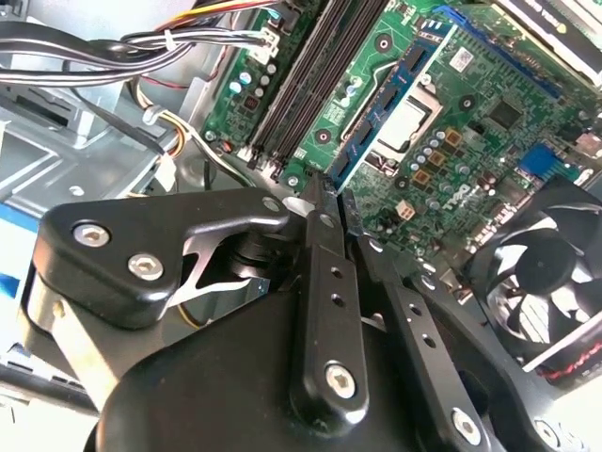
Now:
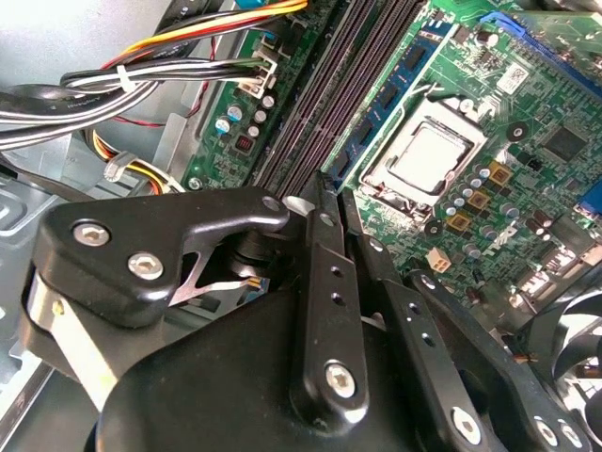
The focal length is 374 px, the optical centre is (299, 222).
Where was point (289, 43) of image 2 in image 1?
[289, 23]
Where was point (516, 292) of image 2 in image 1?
[471, 243]
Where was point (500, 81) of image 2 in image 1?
[452, 61]
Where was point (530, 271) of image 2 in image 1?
[481, 224]
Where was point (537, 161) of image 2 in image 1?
[483, 128]
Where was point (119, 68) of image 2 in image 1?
[166, 31]
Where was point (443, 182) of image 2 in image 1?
[408, 142]
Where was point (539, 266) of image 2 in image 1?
[489, 220]
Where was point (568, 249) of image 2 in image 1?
[512, 205]
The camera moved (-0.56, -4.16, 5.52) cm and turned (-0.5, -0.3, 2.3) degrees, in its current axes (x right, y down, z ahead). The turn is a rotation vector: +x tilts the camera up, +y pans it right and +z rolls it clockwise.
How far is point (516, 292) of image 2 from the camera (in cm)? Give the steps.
Same point in image 1: (471, 243)
Lens distortion: small
Without the rotation = (471, 243) rotated by (0.5, 0.3, -2.3) degrees = (474, 233)
Disparity in y = 233 - 292 = -59 px
Pixels from centre = 233 - 222 = 11 px
Depth = (focal length * move down - pixels from centre * move ahead) / disparity = (374 * (-4.16) - 11 * 5.52) / (-59) = (-1555.84 - 60.72) / (-59) = -1616.56 / (-59) = 27.4 cm
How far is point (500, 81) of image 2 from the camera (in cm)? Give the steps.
Same point in image 1: (452, 61)
Lens distortion: small
Without the rotation = (452, 61) rotated by (0.5, 0.3, -2.3) degrees = (448, 51)
Disparity in x = 448 - 500 = -52 px
Pixels from centre = 448 - 299 = 149 px
Depth = (focal length * move right - pixels from centre * move ahead) / disparity = (374 * (-0.56) - 149 * 5.52) / (-52) = (-209.44 - 822.48) / (-52) = -1031.92 / (-52) = 19.8 cm
